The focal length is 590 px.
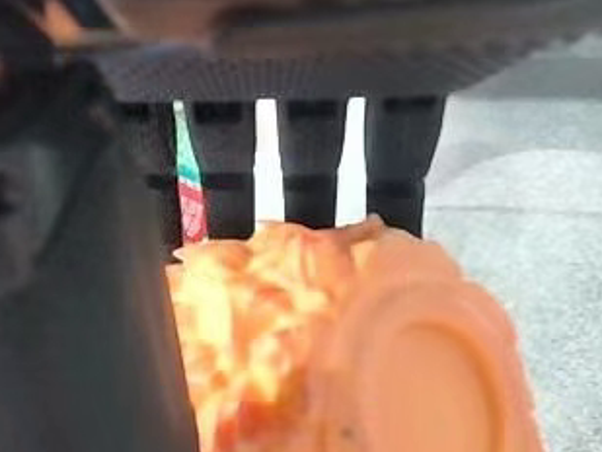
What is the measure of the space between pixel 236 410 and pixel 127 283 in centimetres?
4.1

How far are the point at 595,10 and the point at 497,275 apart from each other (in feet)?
2.042

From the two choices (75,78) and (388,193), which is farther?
(388,193)

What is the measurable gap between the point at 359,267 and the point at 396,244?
0.010 m

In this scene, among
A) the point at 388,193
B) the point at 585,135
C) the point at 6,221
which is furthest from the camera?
the point at 585,135

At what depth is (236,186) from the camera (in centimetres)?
12.9

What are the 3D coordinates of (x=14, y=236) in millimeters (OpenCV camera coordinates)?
(-21, 1, 41)

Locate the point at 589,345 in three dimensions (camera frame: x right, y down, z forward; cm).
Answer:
(25.9, 10.9, 54.8)

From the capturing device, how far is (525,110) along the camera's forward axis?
70.0 centimetres

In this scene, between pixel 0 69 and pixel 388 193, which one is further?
pixel 388 193

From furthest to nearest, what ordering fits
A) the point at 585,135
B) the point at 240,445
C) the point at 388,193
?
the point at 585,135
the point at 388,193
the point at 240,445

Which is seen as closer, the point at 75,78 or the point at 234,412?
the point at 75,78

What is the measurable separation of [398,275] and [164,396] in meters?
0.051

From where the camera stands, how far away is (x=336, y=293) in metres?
0.094

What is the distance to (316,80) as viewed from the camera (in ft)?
0.246

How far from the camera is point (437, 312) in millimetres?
99

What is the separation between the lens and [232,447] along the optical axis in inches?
3.33

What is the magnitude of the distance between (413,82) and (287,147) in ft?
0.167

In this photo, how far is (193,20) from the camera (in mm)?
50

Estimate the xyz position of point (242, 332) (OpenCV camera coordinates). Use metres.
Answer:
(-0.009, 0.017, 0.092)

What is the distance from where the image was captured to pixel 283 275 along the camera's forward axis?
0.323 ft

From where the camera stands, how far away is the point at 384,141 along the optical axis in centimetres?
12.4

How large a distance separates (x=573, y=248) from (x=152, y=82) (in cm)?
59.3
